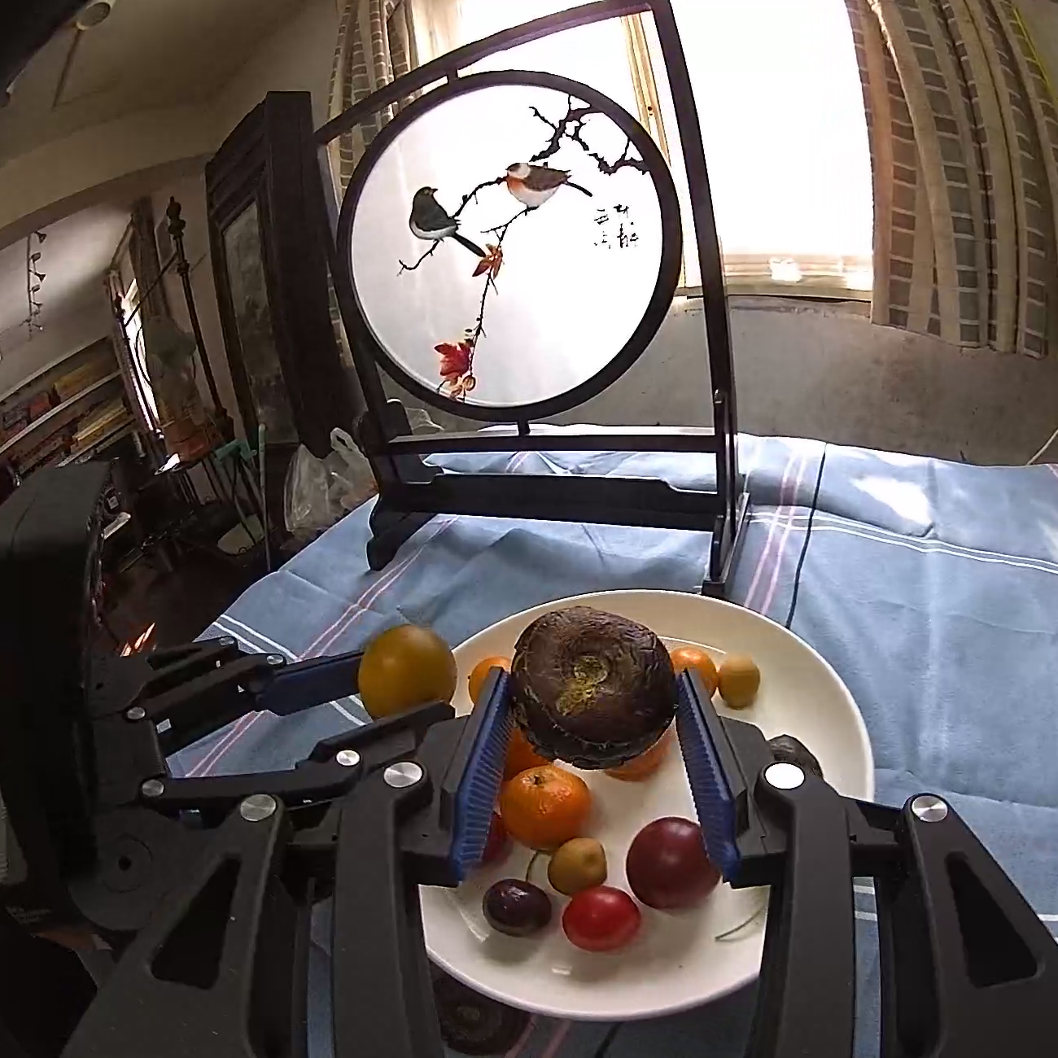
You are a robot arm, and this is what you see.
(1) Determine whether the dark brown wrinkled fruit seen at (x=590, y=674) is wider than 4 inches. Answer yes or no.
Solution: no
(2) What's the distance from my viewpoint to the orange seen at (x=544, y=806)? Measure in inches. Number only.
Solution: 8
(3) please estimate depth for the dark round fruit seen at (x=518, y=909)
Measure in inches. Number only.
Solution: 7
